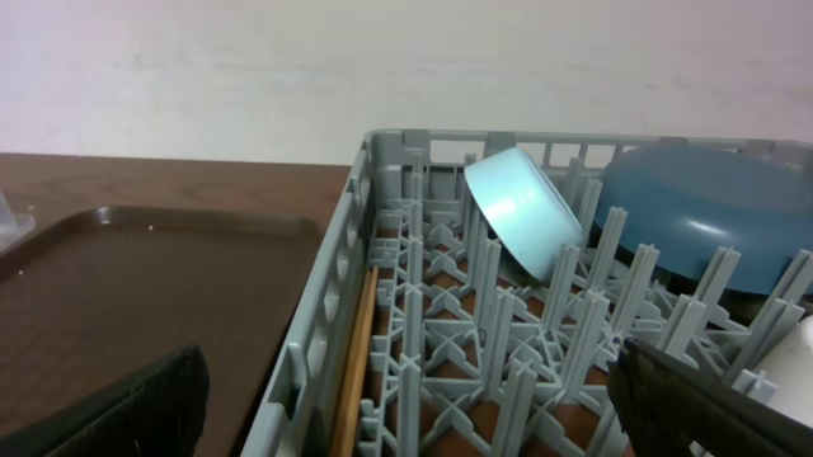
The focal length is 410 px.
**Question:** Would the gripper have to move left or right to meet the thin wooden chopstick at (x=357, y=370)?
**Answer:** left

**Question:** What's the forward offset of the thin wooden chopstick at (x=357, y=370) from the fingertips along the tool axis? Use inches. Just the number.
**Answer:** 5.3

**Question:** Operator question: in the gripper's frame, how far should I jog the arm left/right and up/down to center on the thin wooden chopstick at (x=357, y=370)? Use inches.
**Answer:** left: 1.2, down: 5.0

